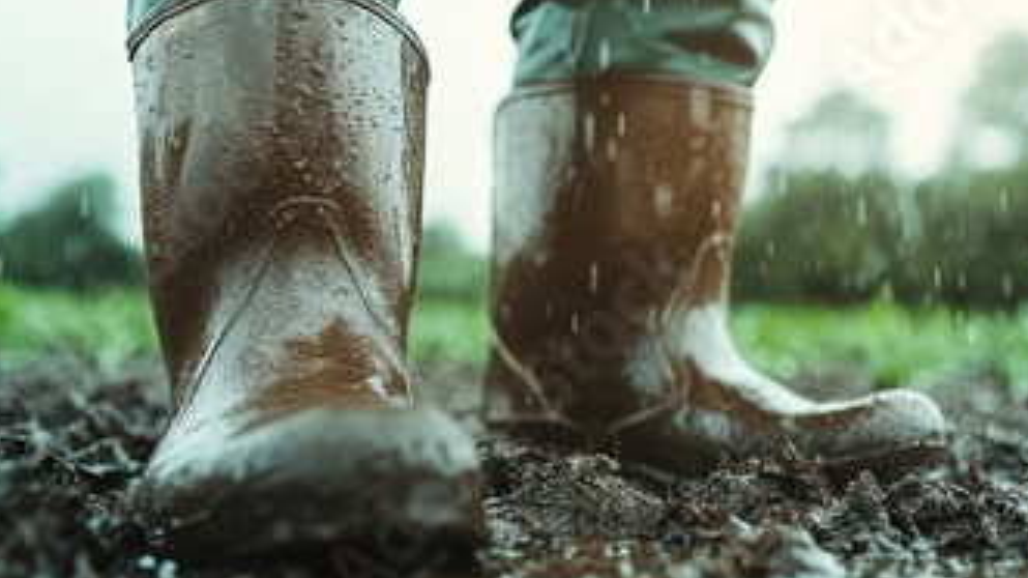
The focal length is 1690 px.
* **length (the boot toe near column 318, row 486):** 4.6 inches
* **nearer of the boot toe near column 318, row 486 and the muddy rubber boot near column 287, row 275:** The boot toe
